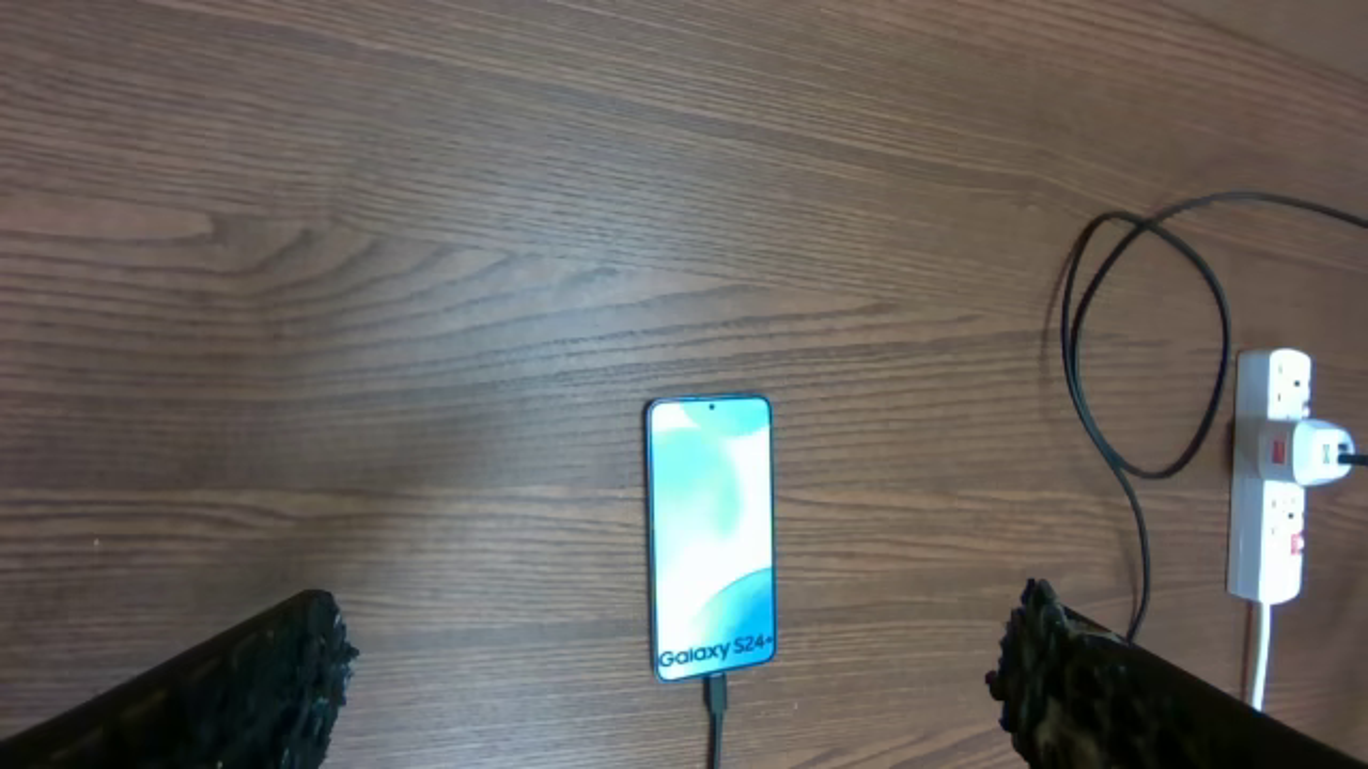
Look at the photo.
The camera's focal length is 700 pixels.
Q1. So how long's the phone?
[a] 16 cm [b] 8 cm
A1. [a]

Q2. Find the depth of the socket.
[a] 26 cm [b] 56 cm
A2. [b]

